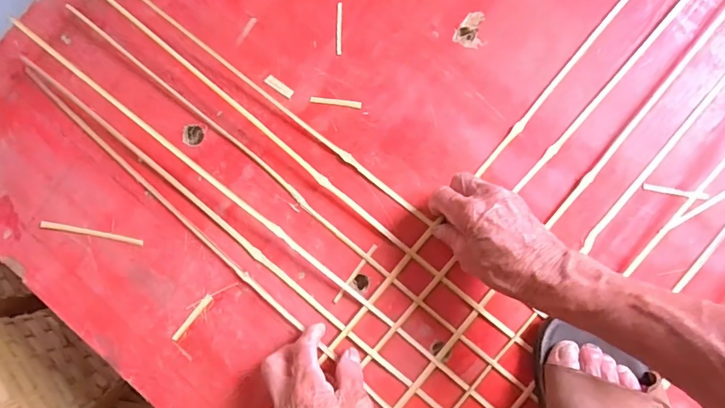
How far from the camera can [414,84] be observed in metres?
0.45

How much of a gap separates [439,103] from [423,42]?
6.5cm

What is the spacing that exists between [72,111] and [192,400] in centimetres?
31.7

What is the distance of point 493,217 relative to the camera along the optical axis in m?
0.36

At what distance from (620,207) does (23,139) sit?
0.61 meters

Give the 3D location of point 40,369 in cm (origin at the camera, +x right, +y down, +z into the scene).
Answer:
(-48.6, 24.9, 68.2)

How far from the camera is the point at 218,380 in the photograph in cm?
44.3

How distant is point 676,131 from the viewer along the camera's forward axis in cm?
43.6

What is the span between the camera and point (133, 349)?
45.1 centimetres

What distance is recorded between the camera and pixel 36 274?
466 mm

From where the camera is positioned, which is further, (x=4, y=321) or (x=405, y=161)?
(x=4, y=321)

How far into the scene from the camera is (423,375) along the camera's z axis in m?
0.43

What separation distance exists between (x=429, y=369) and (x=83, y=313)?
350 mm

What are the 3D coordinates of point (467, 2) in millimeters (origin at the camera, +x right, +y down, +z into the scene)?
(107, -205, 461)

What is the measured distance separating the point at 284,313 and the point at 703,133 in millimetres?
442

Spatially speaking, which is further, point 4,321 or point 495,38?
point 4,321

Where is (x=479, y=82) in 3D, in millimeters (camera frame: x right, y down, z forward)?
(117, -122, 453)

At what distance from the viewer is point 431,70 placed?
0.45 meters

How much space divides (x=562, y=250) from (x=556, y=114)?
159 millimetres

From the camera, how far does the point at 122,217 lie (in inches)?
18.23

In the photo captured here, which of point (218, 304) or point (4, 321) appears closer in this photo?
point (218, 304)
